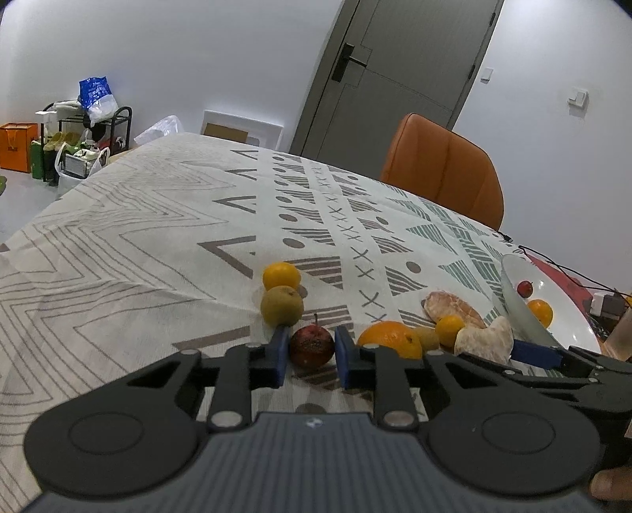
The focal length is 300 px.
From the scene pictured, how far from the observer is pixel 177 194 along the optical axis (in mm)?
257

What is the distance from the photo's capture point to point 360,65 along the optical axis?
1.327 m

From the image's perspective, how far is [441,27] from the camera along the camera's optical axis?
3.821 feet

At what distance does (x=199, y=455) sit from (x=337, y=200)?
1.122 feet

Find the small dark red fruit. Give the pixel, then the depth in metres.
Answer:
[311,346], 0.132 metres

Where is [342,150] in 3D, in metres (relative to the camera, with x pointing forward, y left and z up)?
(1.627, -0.167, 0.658)

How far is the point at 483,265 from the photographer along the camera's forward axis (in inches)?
14.64

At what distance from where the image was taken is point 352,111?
1488 mm

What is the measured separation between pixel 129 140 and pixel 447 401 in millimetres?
1948

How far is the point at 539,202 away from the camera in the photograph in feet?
3.000

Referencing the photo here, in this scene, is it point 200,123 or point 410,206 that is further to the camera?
point 200,123

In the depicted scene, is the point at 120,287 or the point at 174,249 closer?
the point at 120,287

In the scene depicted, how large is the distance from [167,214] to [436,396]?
0.762 feet

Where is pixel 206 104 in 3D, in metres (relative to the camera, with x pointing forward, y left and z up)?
(1.385, 0.597, 0.885)

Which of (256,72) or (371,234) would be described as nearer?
(371,234)

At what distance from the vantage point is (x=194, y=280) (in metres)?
0.179

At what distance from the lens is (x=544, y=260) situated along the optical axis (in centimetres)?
61.5

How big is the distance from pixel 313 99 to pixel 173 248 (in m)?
1.529
